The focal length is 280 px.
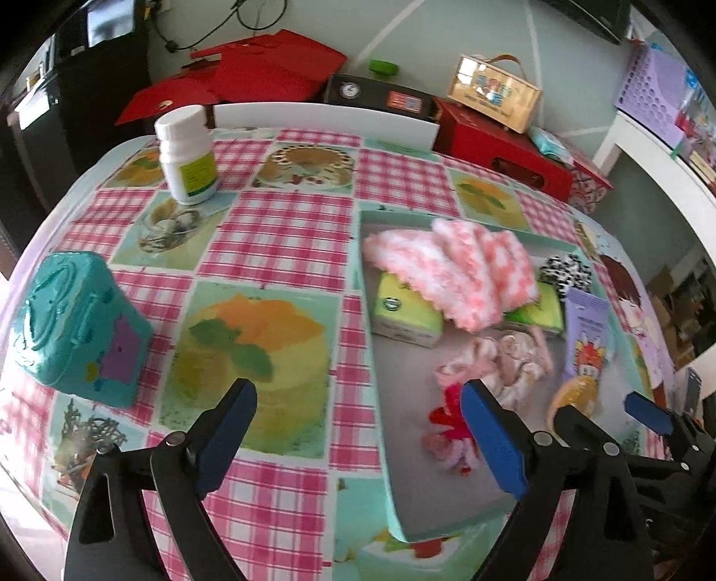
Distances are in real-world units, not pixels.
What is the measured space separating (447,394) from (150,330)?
7.86 inches

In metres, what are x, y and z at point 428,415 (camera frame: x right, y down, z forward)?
(0.044, 0.067, 0.158)

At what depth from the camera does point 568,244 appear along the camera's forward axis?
255 millimetres

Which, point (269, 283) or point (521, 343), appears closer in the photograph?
point (521, 343)

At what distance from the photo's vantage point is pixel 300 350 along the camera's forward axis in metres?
0.172

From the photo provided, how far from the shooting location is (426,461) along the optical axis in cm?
14.2

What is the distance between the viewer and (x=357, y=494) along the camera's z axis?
130 millimetres

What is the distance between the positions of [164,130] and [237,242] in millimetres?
132

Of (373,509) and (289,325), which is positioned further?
(289,325)

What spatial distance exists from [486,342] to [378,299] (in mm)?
75

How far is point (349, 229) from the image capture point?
0.239 m

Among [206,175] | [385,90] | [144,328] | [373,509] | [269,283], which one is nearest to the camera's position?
[373,509]

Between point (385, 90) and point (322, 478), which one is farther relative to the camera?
point (385, 90)

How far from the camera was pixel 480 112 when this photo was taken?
19.40 inches

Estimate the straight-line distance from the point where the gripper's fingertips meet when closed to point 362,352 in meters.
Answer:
0.048

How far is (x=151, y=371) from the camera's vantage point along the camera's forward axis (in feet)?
0.482

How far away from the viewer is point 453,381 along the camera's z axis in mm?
144

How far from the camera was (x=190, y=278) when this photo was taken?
18.9 cm

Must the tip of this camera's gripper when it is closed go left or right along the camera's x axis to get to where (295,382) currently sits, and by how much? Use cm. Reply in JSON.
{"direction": "left", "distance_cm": 3.8}

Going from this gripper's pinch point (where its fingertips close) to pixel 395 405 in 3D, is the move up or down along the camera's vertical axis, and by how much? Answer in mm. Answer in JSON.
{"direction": "down", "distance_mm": 25}

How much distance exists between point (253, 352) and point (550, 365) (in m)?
0.210

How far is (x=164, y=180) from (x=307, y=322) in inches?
10.80

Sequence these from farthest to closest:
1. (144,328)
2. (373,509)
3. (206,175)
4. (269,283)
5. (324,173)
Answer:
1. (324,173)
2. (206,175)
3. (269,283)
4. (144,328)
5. (373,509)

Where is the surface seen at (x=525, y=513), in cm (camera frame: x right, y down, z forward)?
(3.9, 4.8, 4.1)

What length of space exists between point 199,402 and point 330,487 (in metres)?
0.094

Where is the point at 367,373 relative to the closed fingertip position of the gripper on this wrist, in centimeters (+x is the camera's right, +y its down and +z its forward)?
(0.7, 0.7, 4.0)

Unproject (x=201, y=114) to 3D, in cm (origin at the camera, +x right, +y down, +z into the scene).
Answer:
(-14.0, -17.5, 17.3)
